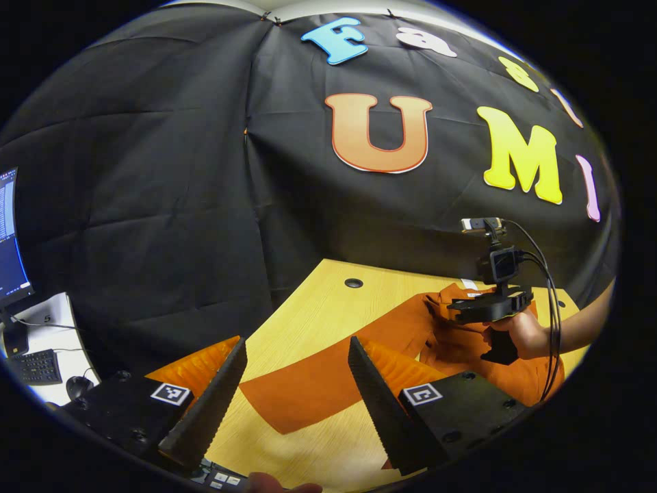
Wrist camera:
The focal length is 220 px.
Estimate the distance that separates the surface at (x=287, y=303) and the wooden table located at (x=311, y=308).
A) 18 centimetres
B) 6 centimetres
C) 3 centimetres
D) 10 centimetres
B
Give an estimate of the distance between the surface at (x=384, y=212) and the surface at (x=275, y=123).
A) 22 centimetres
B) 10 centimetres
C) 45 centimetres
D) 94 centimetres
C
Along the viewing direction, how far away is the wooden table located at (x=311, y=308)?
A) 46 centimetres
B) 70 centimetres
A
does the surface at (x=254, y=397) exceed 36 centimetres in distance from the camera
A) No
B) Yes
A
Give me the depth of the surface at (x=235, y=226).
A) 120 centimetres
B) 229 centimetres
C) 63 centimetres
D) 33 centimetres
C
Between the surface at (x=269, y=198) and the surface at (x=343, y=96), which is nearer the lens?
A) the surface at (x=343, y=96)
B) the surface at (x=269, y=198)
A
